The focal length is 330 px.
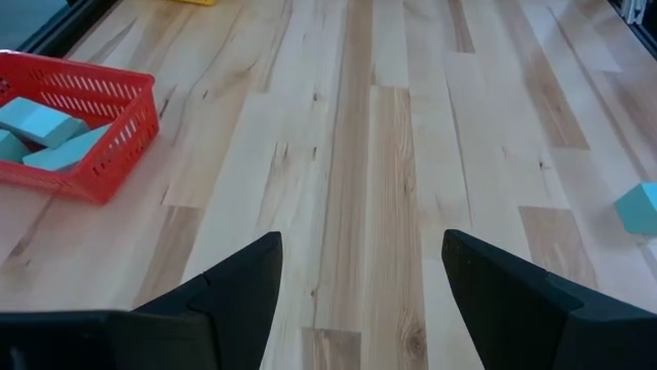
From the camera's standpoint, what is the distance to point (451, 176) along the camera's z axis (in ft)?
1.000

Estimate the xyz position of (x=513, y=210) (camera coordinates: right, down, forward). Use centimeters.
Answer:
(15.7, 1.9, 28.6)

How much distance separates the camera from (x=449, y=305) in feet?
0.779

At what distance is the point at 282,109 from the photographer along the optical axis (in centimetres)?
34.6

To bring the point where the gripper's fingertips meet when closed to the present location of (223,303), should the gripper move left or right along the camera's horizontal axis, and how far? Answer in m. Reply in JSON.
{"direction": "left", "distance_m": 0.031}

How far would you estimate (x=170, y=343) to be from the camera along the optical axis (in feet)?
0.156

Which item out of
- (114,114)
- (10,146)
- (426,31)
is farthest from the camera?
(426,31)

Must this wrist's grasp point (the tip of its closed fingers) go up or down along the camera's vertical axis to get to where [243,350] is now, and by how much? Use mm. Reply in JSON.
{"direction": "down", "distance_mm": 17}

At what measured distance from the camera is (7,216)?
26.4 cm

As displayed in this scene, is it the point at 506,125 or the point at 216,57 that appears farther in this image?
the point at 216,57

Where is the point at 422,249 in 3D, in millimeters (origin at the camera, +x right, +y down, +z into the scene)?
(71, 48, 262)

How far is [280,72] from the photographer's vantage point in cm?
38.3

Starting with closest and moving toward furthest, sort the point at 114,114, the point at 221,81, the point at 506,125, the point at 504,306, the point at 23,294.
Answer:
1. the point at 504,306
2. the point at 23,294
3. the point at 114,114
4. the point at 506,125
5. the point at 221,81

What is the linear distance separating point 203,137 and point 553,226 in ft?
1.063

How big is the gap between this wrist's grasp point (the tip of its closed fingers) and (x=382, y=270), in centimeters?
15.0

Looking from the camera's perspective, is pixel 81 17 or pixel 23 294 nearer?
pixel 23 294

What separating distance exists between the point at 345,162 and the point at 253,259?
9.14 inches

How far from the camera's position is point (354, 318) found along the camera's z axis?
23.1 cm

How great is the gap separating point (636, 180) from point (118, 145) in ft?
1.510

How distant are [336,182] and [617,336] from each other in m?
0.252

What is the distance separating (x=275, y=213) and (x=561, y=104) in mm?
336

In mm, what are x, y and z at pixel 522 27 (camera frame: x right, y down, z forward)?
(266, -225, 461)

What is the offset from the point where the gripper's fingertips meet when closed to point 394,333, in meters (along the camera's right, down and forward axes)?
(0.033, 0.080, 0.116)

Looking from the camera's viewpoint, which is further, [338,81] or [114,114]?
[338,81]

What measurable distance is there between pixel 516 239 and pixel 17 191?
416 millimetres

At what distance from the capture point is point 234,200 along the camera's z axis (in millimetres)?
281

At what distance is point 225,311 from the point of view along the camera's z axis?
65 millimetres
